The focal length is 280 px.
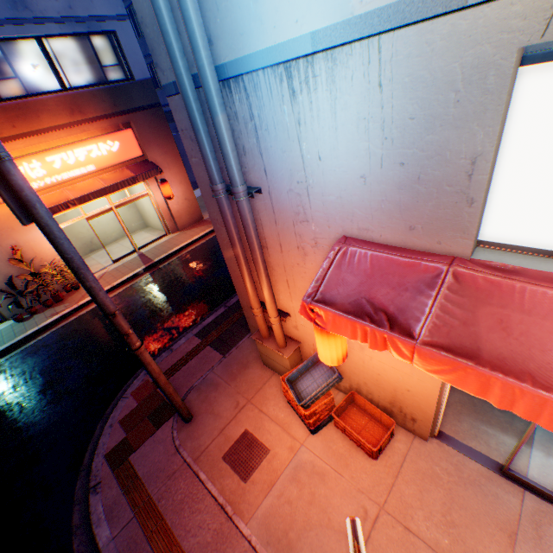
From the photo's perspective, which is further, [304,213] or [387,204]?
[304,213]

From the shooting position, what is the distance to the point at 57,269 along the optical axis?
10.9 metres

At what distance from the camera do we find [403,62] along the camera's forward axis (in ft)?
7.19

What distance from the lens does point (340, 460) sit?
190 inches

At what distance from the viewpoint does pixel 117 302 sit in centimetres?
1088

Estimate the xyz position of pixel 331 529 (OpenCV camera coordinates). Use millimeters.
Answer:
(819, 3774, 4129)

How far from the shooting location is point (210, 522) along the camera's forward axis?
4480 millimetres

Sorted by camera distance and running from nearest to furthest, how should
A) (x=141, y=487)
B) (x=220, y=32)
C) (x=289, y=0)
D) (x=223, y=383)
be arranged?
(x=289, y=0) < (x=220, y=32) < (x=141, y=487) < (x=223, y=383)

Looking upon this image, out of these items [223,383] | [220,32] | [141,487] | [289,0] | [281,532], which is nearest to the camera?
[289,0]

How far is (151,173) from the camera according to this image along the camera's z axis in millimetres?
12617

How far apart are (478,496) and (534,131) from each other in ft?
16.1

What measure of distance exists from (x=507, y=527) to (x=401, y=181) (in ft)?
16.1

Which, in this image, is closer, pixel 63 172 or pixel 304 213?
pixel 304 213

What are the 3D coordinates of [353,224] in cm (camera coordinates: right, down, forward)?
(93, -63, 334)

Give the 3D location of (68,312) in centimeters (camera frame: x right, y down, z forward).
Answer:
(-801, 138, 1066)

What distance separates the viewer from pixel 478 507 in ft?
13.1

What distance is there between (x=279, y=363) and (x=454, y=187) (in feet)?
15.8

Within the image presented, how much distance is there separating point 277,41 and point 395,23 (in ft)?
3.87

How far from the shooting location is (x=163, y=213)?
1440 centimetres

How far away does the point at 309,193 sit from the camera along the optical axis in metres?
3.52

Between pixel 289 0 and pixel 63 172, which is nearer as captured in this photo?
pixel 289 0

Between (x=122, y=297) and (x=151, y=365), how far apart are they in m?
7.41

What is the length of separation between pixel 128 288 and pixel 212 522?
9.52 metres
